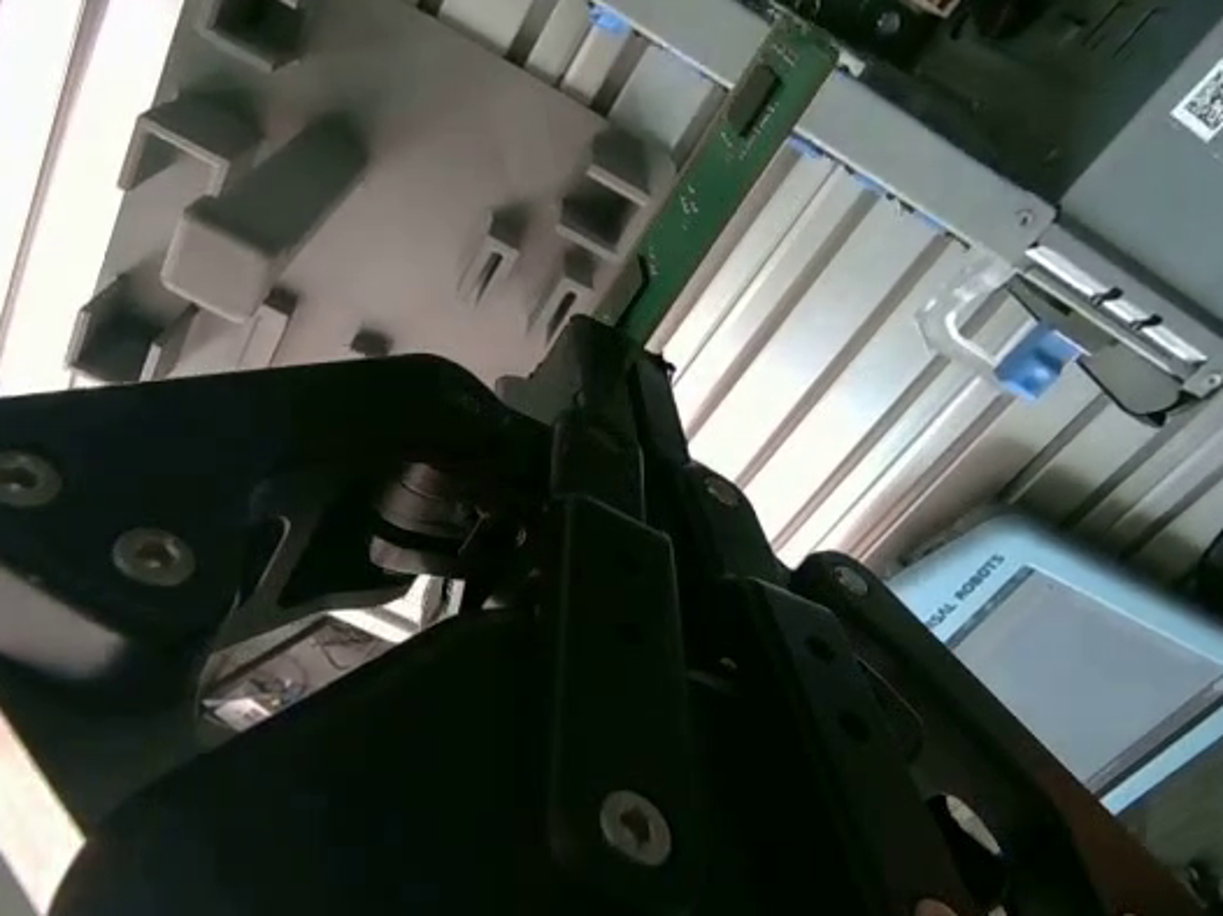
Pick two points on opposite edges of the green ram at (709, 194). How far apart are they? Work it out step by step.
True size ≈ 6.0 cm
Edge pixels: (625, 331), (813, 29)
Apparent size = √((813 - 625)² + (331 - 29)²) = 356 px
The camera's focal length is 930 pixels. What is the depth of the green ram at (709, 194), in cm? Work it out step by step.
Distance from the camera = focal length · true size / apparent size = 930 · 6.0 / 356 = 15.7 cm
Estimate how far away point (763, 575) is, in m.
0.117
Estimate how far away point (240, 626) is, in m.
0.095
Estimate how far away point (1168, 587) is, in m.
0.492
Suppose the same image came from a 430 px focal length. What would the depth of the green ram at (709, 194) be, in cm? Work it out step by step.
Distance from the camera = focal length · true size / apparent size = 430 · 6.0 / 356 = 7.2 cm
